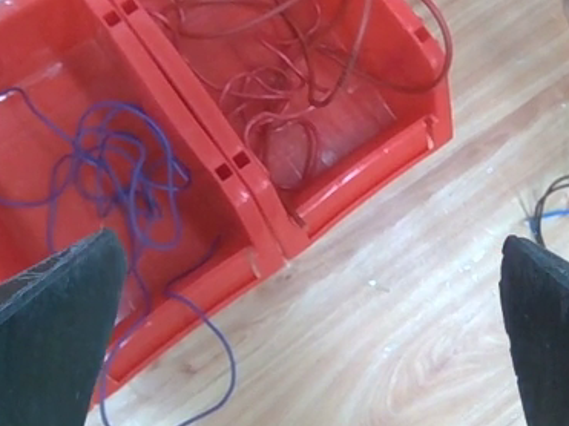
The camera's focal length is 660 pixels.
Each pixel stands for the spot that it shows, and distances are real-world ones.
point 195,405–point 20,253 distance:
5 inches
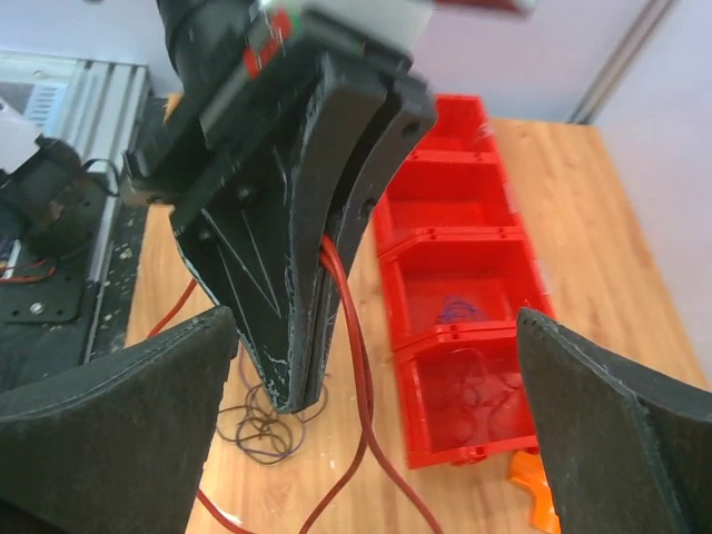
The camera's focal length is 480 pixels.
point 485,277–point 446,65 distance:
14 inches
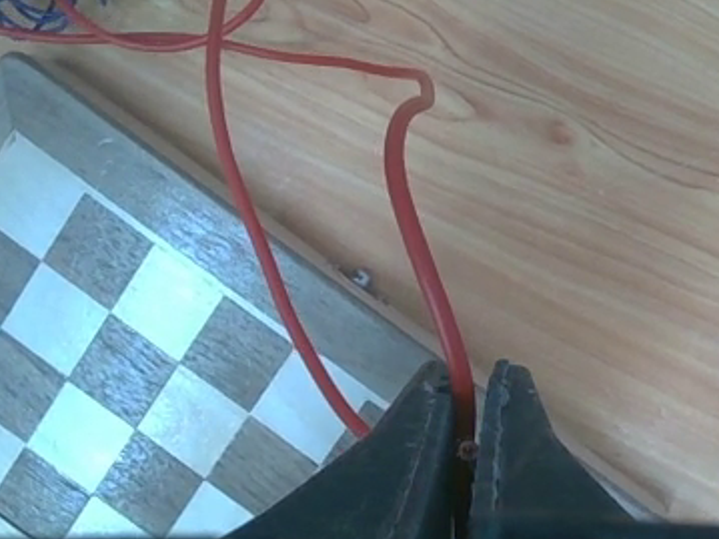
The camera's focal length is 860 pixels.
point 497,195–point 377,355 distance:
3 inches
